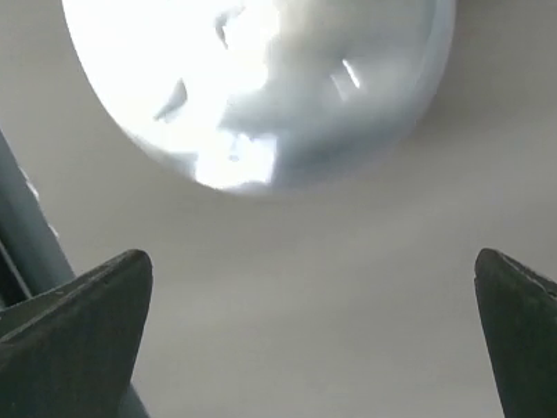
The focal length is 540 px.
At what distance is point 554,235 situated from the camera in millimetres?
243

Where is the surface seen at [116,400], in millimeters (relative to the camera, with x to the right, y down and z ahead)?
(-37, 44, 130)

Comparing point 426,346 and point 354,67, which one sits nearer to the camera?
point 354,67

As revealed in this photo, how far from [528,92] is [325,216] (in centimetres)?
10.3

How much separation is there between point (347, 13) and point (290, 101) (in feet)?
0.076

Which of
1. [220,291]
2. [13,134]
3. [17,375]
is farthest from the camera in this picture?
[220,291]

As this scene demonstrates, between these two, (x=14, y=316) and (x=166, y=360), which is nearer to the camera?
(x=14, y=316)

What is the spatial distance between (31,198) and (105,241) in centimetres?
3.8

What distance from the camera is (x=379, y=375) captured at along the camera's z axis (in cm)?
28.4

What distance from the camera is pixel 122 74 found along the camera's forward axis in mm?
125

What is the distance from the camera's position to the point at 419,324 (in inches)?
10.56

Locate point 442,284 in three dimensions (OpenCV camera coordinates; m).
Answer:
(0.080, 0.037, 0.258)

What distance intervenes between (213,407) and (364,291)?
0.108m

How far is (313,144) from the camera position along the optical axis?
12.7 centimetres

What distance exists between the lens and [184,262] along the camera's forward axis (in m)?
0.262

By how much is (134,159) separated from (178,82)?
0.124 meters

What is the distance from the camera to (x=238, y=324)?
0.275 meters

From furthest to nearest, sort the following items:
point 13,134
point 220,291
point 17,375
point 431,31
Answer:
point 220,291 → point 13,134 → point 431,31 → point 17,375

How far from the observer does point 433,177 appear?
0.236m

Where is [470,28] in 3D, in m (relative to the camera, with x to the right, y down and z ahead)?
(0.077, -0.072, 0.208)

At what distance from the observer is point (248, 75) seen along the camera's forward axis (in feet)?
0.402

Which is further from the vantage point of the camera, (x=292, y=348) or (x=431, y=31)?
(x=292, y=348)

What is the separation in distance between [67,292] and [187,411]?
0.694 feet
